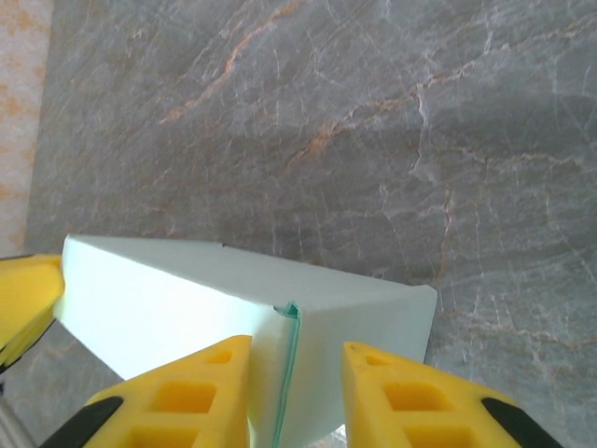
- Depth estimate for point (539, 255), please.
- approximately 14.3 centimeters
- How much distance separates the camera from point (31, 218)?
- approximately 53.7 centimeters
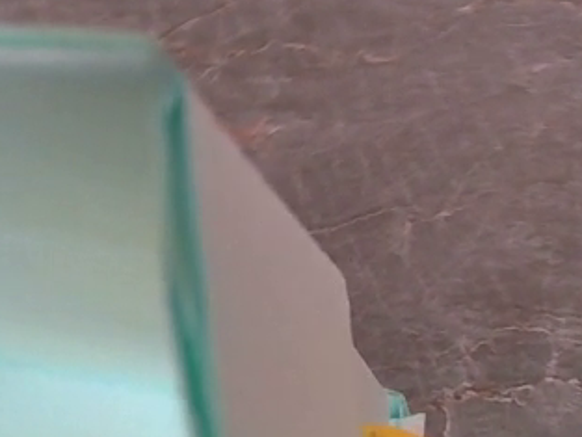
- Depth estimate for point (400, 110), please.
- approximately 26.3 centimeters
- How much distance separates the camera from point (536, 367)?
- approximately 22.0 centimeters
